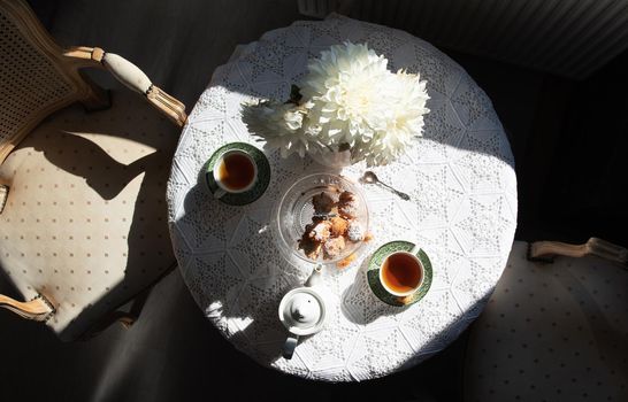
[request] how far is it the green saucer at (376,272) to the teaspoon at (376,180)
Use metres.
[reply] Roughly 0.21 m
[request] Is the distance from the camera to the flower bouquet at (344,109) smaller than the distance from the camera to the green saucer at (376,272)? Answer yes or no.
[reply] Yes
[request] Estimate the camera's range to the white teacup at (401,272). Use metres.
[reply] Roughly 1.78 m
[request] Give me the range from the camera to the teaspoon at (376,180). Use metres.
[reply] Roughly 1.85 m
